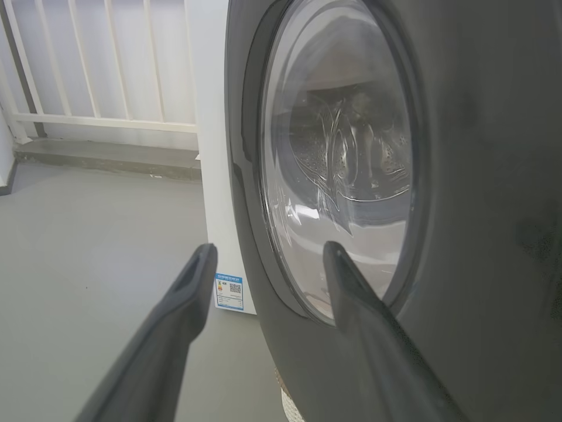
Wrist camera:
Input: Which is nearer to us in this shot, pixel column 240, row 293 or pixel column 255, row 371? Tell me briefly.
Output: Pixel column 255, row 371, it seems.
Input: How much farther away does pixel column 87, row 292 sit than pixel column 220, row 189? Tell me briefly.
Output: Roughly 14.1 cm farther from the camera.
Input: If I'm looking through this camera, how far away is pixel column 132, row 227? Tell me briefly.
Output: Looks like 106.4 cm.
Input: Assess if pixel column 30, row 302 is at a larger distance from the camera than pixel column 48, row 354. (yes/no)
Output: yes
Input: Please compute the straight-line distance between pixel column 132, row 227 and pixel column 255, row 371. Answer in a sentence.
Output: The distance is about 74.3 cm.
Input: If you measured straight from pixel column 30, row 302 to pixel column 87, row 292 with a ruler, what would you get? Tell me briefly.
Output: ~14.3 cm
